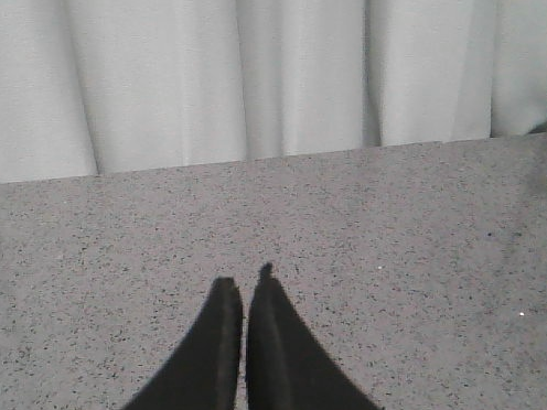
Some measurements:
- camera to point (x=189, y=85) distance pls
- ~51.2 cm.
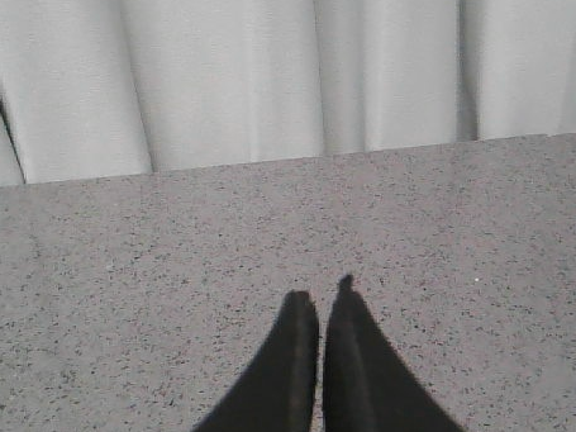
- camera to point (x=0, y=60) distance pls
- ~48.8 cm.
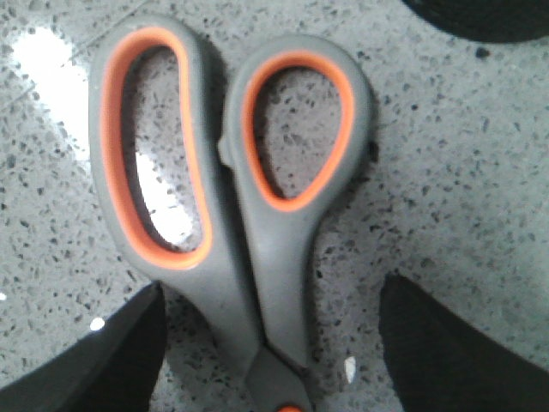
- camera to point (x=125, y=112) distance pls
- ~11.8 cm.
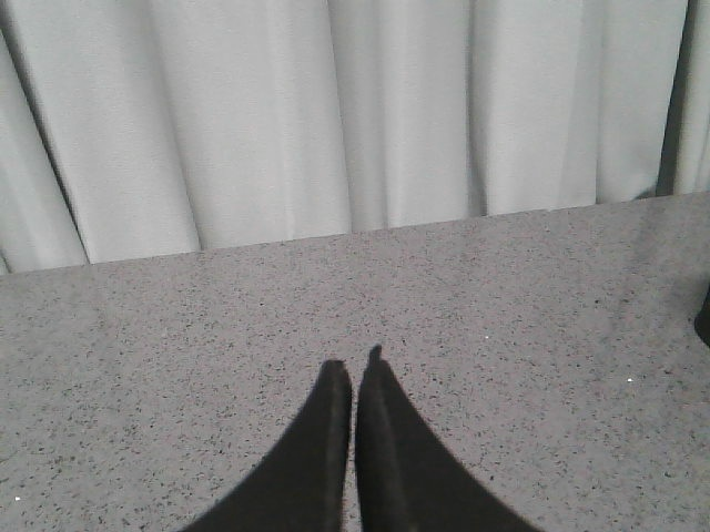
- camera to point (x=469, y=220) distance pls
- ~59.3 cm.
